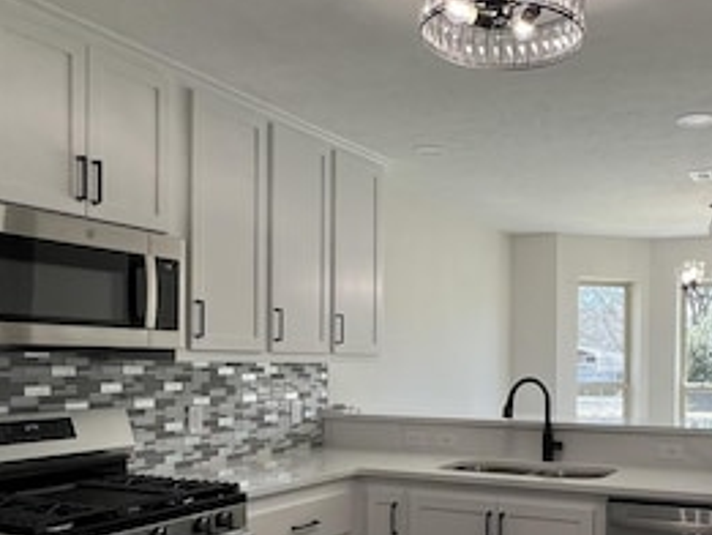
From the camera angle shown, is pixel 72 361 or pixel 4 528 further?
pixel 72 361

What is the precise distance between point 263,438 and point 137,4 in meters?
2.03

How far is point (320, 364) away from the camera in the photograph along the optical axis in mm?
4359

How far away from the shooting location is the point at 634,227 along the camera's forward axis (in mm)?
6341

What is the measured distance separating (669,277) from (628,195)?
2.05 meters

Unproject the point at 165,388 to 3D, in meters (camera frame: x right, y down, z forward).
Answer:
(-0.76, 0.53, 3.45)

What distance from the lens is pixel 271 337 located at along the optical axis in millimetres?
3563

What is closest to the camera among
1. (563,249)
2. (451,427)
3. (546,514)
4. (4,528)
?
(4,528)

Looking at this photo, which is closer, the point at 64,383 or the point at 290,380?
the point at 64,383

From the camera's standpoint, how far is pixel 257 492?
2874mm

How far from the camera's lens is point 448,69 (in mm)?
3102

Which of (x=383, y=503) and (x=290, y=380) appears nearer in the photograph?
(x=383, y=503)

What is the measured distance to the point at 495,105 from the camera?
11.4 feet

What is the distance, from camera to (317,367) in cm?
438

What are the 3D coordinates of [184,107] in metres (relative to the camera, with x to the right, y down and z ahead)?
(-0.61, -0.58, 3.31)

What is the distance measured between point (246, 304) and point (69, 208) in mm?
856

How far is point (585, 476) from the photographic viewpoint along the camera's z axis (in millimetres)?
3247

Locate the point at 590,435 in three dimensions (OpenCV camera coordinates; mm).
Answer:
(1085, 776, 3412)

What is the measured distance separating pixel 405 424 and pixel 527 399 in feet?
10.1

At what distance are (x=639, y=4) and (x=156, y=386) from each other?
235cm

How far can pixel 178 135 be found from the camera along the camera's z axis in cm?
327

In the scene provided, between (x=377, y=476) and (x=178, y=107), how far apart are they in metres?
1.66

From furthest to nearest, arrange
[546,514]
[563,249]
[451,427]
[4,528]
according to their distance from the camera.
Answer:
[563,249], [451,427], [546,514], [4,528]
